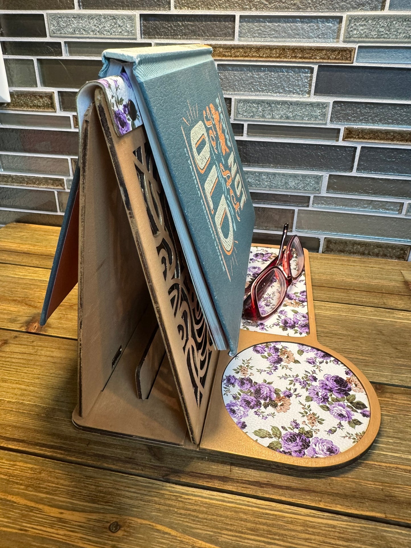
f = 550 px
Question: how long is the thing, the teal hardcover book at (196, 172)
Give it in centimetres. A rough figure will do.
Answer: 18 centimetres.

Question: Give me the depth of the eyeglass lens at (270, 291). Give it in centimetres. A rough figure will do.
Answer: 46 centimetres.

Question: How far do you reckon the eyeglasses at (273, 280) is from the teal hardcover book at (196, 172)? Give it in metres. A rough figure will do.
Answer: 0.18 metres.

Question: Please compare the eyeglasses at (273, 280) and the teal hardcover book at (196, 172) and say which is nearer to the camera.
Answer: The teal hardcover book.

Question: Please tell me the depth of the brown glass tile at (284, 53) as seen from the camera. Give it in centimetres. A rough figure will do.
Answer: 49 centimetres.

